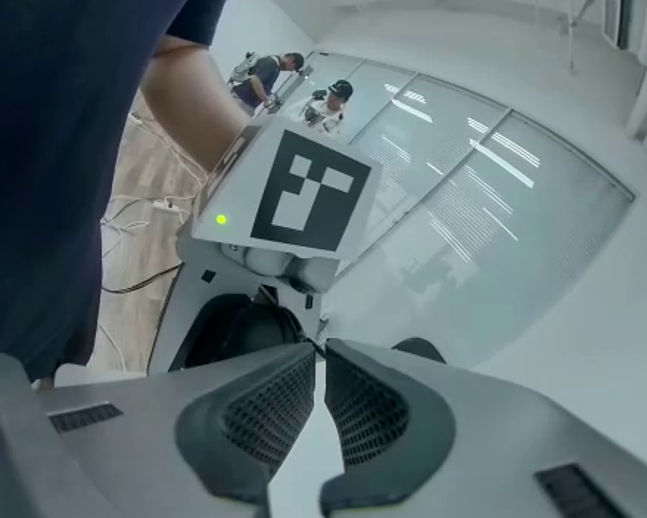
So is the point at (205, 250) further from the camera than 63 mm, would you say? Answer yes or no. Yes
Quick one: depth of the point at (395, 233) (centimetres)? Its depth is about 168.9 cm.
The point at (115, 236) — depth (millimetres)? Estimated at 1065 mm.
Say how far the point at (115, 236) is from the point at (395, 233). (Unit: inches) They're about 76.5 in apart.
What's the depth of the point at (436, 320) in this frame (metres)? Somewhere near 1.356 m.
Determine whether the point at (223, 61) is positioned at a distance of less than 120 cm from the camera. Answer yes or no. No
